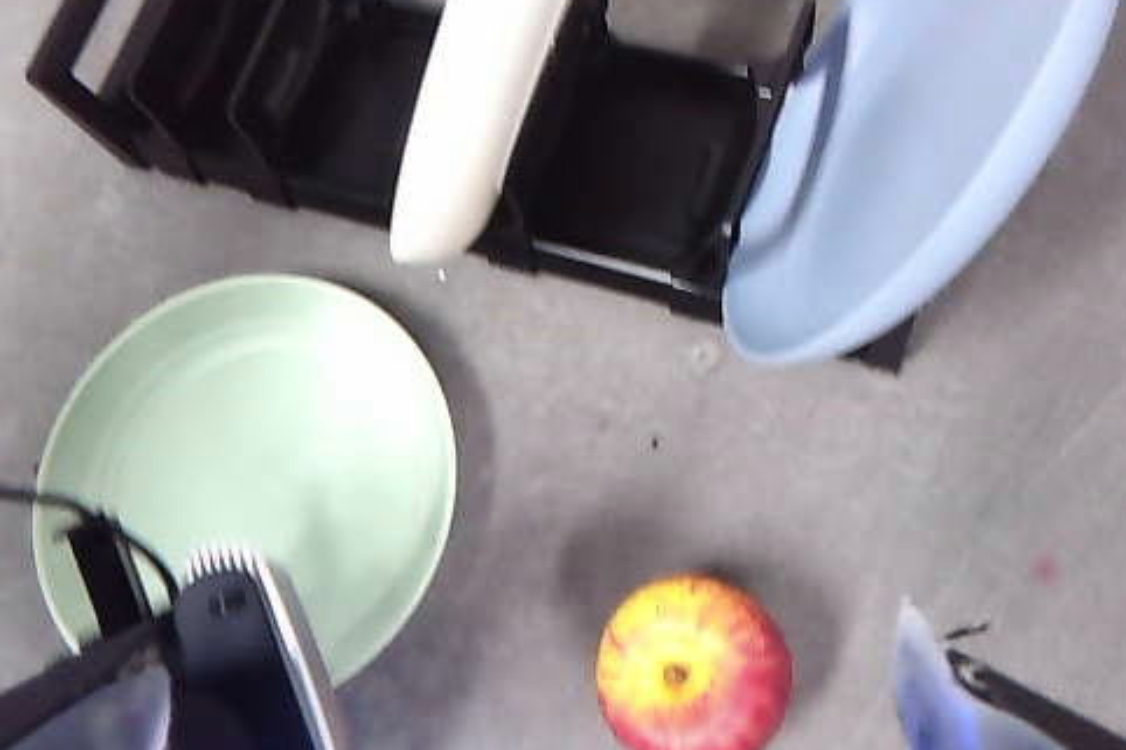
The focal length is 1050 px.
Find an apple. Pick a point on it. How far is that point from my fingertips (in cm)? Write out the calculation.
Where the fingertips would meet: at (540, 655), depth ≈ 13.4 cm
Apple: at (697, 674), depth ≈ 36.3 cm
Ahead = object depth - fingertip depth = 36.3 - 13.4 = 22.9 cm
Right of the fingertips ≈ 5.4 cm
Down from the fingertips ≈ 5.1 cm
Distance = √(ahead² + right² + down²) = √(22.9² + 5.4² + 5.1²) = 24.1 cm
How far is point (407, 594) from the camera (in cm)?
44.1
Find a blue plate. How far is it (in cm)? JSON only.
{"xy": [947, 117], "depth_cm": 34.8}
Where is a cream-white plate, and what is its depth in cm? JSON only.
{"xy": [489, 57], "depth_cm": 31.6}
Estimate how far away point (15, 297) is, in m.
0.543
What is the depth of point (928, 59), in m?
0.388
